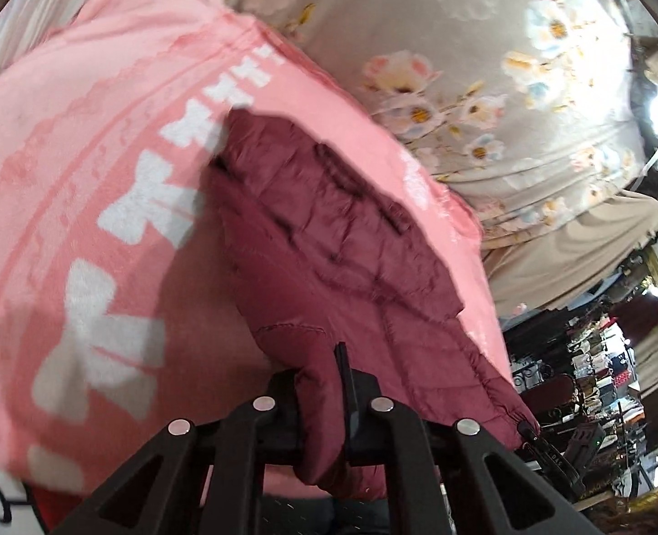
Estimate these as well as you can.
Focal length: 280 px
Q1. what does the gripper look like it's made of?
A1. black plastic with metal fasteners

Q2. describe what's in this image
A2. A black gripper is holding a maroon quilted puffer garment over a pink blanket with white bow patterns, with a floral fabric and a cluttered room in the background.

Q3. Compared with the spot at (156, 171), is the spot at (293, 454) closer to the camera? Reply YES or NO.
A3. YES

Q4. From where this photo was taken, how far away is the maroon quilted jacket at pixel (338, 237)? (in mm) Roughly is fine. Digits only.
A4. 305

